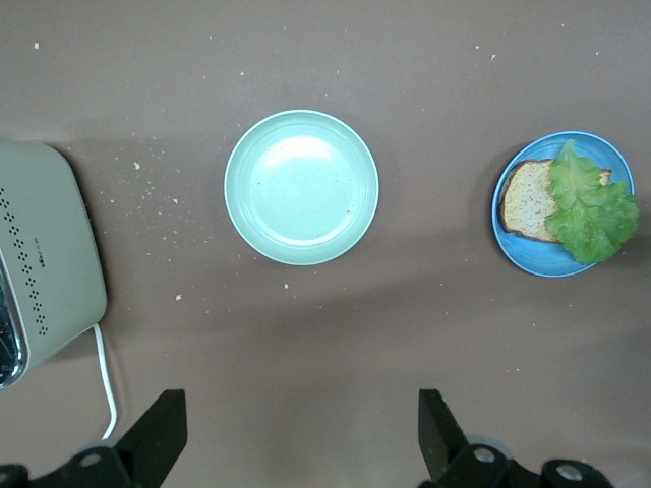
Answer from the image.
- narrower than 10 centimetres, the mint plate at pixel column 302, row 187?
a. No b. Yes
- a
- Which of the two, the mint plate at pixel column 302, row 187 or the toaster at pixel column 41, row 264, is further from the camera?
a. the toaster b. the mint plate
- b
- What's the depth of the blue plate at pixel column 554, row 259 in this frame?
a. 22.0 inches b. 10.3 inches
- a
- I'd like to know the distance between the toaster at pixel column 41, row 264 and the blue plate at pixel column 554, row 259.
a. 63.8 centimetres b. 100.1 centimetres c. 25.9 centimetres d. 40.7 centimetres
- a
